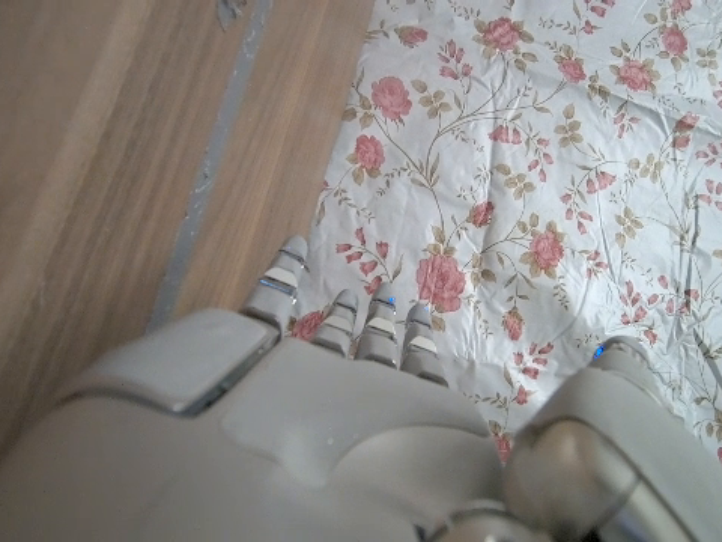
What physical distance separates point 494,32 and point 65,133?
594 millimetres

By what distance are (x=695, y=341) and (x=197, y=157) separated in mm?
705

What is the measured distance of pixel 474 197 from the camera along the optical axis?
512 mm

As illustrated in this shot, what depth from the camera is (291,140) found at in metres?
0.343

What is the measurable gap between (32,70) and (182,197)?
0.087 meters

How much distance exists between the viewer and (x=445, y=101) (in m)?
0.523

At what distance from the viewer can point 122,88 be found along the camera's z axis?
6.14 inches

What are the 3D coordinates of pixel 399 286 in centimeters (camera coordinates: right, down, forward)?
(6.0, 2.2, 49.5)

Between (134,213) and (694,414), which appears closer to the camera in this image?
(134,213)

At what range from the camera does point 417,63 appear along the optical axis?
20.76 inches

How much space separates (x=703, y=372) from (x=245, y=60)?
722 mm

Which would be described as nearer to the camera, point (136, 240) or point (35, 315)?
point (35, 315)

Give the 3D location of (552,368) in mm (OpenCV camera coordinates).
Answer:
(300, 140, 479)

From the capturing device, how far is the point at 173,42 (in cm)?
17.6

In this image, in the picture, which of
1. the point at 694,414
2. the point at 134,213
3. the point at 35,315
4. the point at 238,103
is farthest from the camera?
the point at 694,414

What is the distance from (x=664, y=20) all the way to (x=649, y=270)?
0.410 m

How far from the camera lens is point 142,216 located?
0.183 m

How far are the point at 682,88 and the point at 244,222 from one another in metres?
0.732

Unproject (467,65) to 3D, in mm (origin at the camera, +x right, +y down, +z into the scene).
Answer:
(172, -303, 525)

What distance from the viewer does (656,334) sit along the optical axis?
0.471 metres

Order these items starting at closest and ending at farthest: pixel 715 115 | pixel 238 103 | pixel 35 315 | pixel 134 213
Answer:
pixel 35 315 < pixel 134 213 < pixel 238 103 < pixel 715 115

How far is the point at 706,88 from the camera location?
510mm

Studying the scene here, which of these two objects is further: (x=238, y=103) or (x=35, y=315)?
(x=238, y=103)
